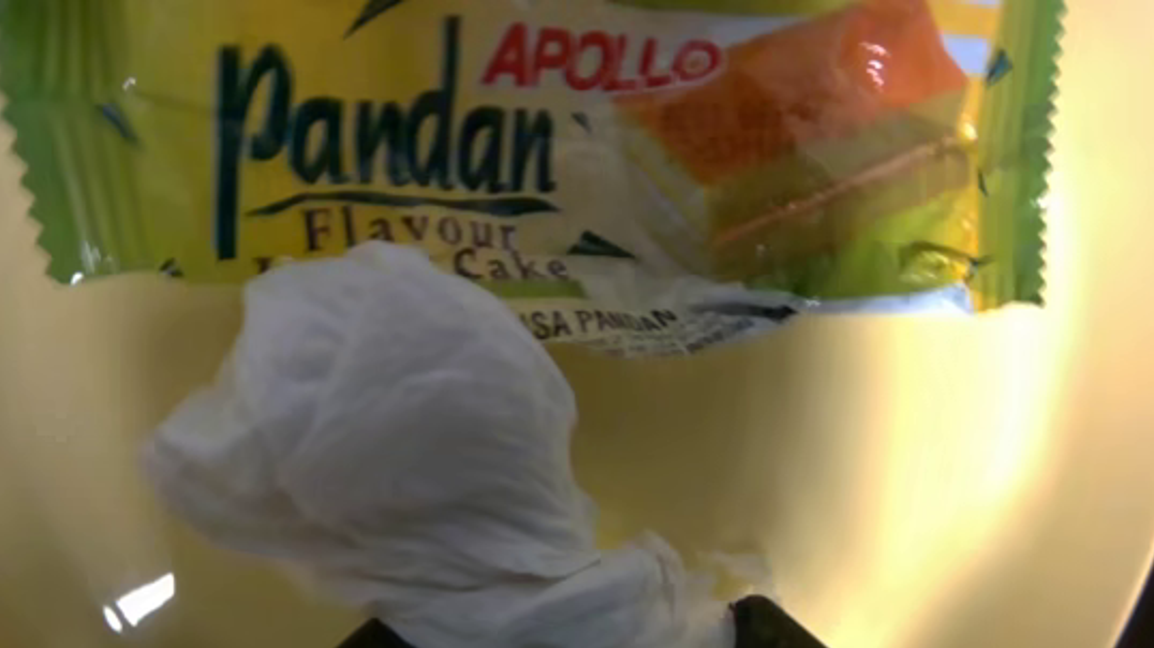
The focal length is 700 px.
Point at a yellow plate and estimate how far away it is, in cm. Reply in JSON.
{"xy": [940, 458], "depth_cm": 12.3}
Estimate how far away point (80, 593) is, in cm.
8.7
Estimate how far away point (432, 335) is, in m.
0.08
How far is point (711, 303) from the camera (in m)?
0.09
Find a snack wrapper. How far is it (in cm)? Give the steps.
Position in the image: (691, 168)
Endpoints: (26, 178), (1045, 178)
Size in the image = 1045 - 26 = 1019 px
Actual size ≈ 13.1 cm
Distance from the camera = focal length · actual size / size in the image = 700 · 13.1 / 1019 = 9.0 cm
